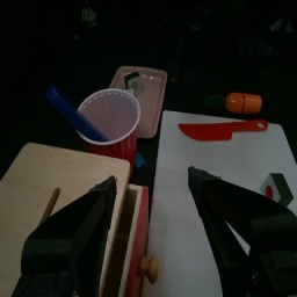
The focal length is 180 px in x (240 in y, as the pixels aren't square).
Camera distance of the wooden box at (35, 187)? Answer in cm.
approx. 18.6 centimetres
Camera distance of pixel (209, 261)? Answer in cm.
approx. 23.8 centimetres
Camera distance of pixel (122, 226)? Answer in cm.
approx. 23.8 centimetres
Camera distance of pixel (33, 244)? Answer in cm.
approx. 7.0 centimetres
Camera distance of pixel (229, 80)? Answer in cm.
approx. 44.8 centimetres
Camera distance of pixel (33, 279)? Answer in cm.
approx. 6.8 centimetres
